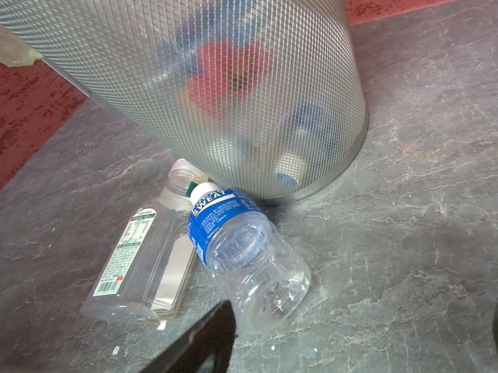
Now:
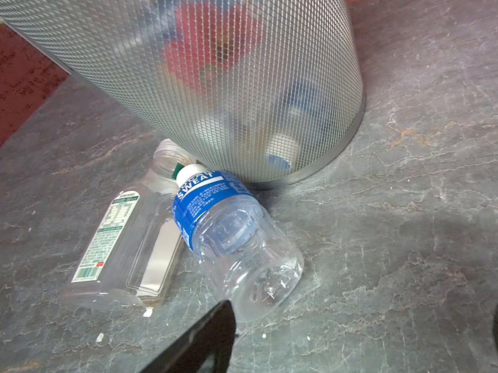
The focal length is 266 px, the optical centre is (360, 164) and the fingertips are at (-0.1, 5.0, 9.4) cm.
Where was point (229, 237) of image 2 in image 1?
[241, 251]
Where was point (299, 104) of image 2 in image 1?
[305, 126]
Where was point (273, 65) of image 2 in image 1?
[282, 92]
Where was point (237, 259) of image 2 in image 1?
[249, 272]
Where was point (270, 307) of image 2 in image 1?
[279, 320]
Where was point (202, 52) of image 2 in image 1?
[220, 83]
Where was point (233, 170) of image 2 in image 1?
[244, 187]
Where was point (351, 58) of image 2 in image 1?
[354, 81]
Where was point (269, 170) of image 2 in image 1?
[277, 187]
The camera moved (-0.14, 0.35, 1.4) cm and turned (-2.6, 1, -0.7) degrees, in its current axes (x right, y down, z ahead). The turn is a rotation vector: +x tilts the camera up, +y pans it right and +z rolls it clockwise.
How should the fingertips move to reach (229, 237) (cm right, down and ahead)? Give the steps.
In image 1: (241, 251)
Lens distortion: small
Corrected for the turn = (241, 251) rotated by (2.6, -1, 0.7) degrees = (236, 237)
Shift in x = 236 - 229 = 7 px, too small to triangulate
Estimated depth ≈ 19.7 cm
Right of the camera ≈ -9.7 cm
Down from the camera ≈ 5.1 cm
From the fingertips = (right, down, depth) - fingertips = (-9.7, 5.1, 19.7) - (-0.1, 5.0, 9.4) = (-9.6, 0.1, 10.3) cm
Would the fingertips close on that exact spot? no
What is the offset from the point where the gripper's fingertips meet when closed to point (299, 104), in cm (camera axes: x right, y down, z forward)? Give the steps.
In image 1: (305, 126)
Lens distortion: small
Corrected for the turn = (305, 126) rotated by (2.6, -1, 0.7) degrees = (300, 113)
Shift in y = 113 - 104 = 9 px, too small to triangulate
Estimated depth ≈ 23.1 cm
Right of the camera ≈ -5.3 cm
Down from the camera ≈ -4.9 cm
From the fingertips = (right, down, depth) - fingertips = (-5.3, -4.9, 23.1) - (-0.1, 5.0, 9.4) = (-5.2, -9.9, 13.7) cm
Would the fingertips close on that exact spot? no
